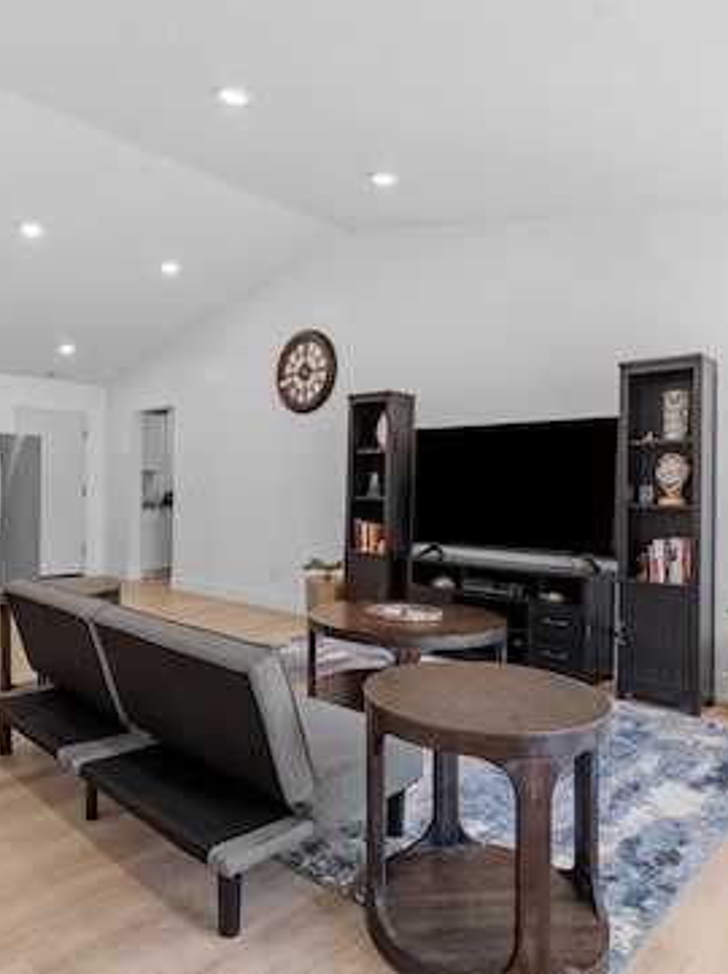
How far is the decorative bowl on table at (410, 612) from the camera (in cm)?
363.3
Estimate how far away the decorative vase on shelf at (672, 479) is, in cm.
402.7
